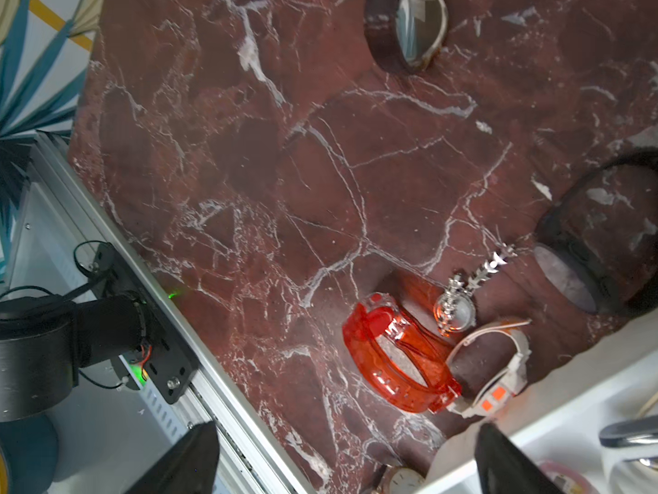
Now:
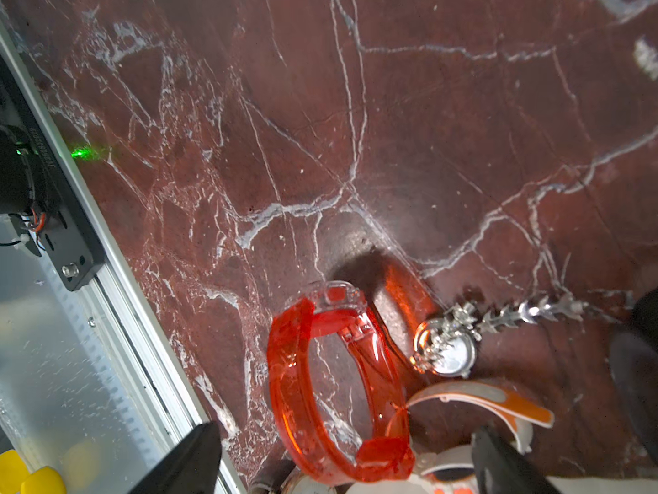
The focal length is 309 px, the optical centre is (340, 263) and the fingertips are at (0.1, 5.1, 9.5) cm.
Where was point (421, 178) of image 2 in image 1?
[403, 218]
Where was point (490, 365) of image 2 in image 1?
[488, 312]
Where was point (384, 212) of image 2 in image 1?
[390, 245]
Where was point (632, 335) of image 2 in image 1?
[539, 247]
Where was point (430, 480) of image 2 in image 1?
[478, 403]
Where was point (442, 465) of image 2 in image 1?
[481, 388]
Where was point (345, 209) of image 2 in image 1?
[366, 253]
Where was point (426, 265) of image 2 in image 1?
[424, 266]
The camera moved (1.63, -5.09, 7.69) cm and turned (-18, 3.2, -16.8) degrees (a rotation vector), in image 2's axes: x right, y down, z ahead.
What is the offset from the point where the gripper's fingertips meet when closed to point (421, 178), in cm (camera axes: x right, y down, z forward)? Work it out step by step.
Same point in image 1: (403, 218)
Lens distortion: small
With the camera's turn undone = (403, 218) rotated by (18, -3.2, 16.8) degrees = (416, 133)
Shift in y = 133 - 178 = -45 px
Pixels from centre = 133 - 263 = -130 px
Depth = (focal length × move down - pixels from centre × move ahead) / shift = (309 × (-5.09) - (-130) × 7.69) / (-45) = (-1572.81 - (-999.7)) / (-45) = -573.11 / (-45) = 12.7 cm
Right of the camera ≈ 3.3 cm
Down from the camera ≈ -3.2 cm
Offset = (right, down, depth) - fingertips = (3.3, -3.2, 12.7) - (0.1, 5.1, 9.5) = (3.2, -8.3, 3.2) cm
Between the fingers? no
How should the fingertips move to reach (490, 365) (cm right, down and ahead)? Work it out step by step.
Same point in image 1: (488, 312)
Lens distortion: small
With the camera's turn undone = (488, 312) rotated by (18, -3.2, 16.8) degrees = (459, 252)
Shift in y = 252 - 365 = -113 px
Pixels from centre = 252 - 263 = -11 px
Depth = (focal length × move down - pixels from centre × move ahead) / shift = (309 × (-5.09) - (-11) × 7.69) / (-113) = (-1572.81 - (-84.59)) / (-113) = -1488.22 / (-113) = 13.2 cm
Right of the camera ≈ 6.5 cm
Down from the camera ≈ 4.1 cm
Offset = (right, down, depth) - fingertips = (6.5, 4.1, 13.2) - (0.1, 5.1, 9.5) = (6.4, -1.0, 3.7) cm
Between the fingers? no
